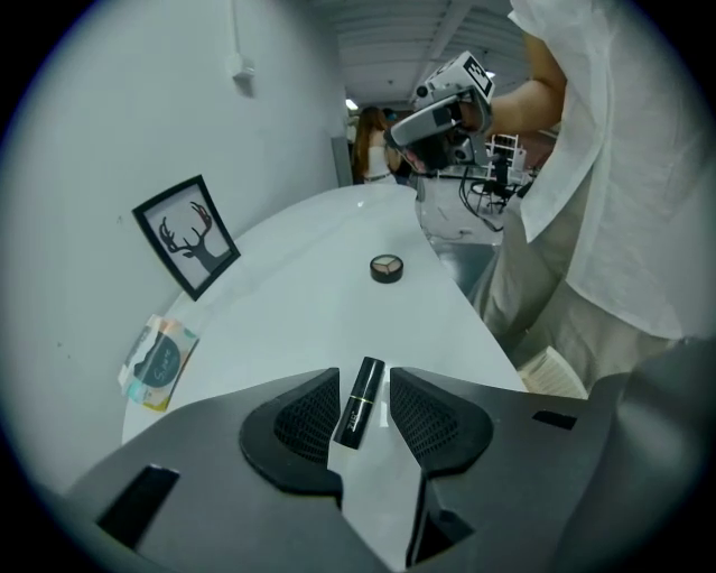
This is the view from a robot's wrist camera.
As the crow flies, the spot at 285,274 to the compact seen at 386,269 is 6.9 inches.
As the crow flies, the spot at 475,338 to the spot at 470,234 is 95.3 inches.
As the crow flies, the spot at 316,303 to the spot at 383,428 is 6.5 inches.
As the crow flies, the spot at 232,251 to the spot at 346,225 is 11.0 inches.
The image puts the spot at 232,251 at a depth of 13.4 inches.
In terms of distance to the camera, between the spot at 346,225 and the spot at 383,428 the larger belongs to the spot at 346,225.
